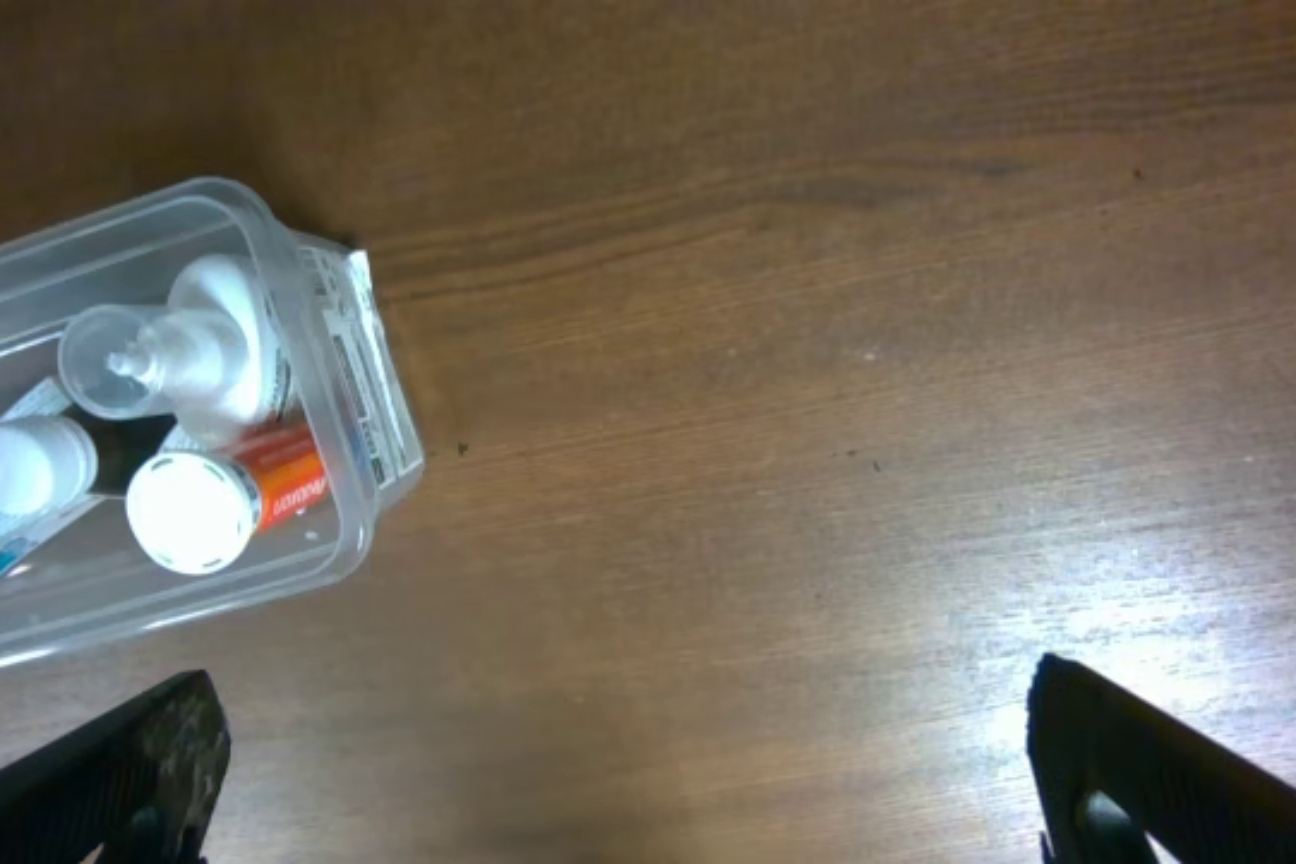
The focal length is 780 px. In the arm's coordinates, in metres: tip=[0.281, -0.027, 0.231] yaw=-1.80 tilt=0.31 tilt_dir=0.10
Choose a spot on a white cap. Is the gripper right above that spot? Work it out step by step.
White cap: pixel (34, 452)
Where the gripper would land: (657, 434)
Gap right in the picture ≈ -0.189 m
Gap up in the picture ≈ 0.007 m (measured parallel to the ground, though from here the point appears below the landing spot)
Picture right, in the arm's axes = (cos(yaw), sin(yaw)) = (cos(-1.80), sin(-1.80)) = (-0.227, -0.974)
Picture up, in the arm's axes = (-sin(yaw), cos(yaw)) = (0.974, -0.227)
Move = gap right × picture right + gap up × picture up = -0.189 × (-0.227, -0.974) + 0.007 × (0.974, -0.227) = (0.050, 0.182) m
Goal = tip + move = (0.281, -0.027) + (0.050, 0.182) = (0.331, 0.155) m
Distance to move = √(0.050² + 0.182²) = 0.189 m
Lined up (within 0.02 m)? 0.189 ≥ 0.02, so no
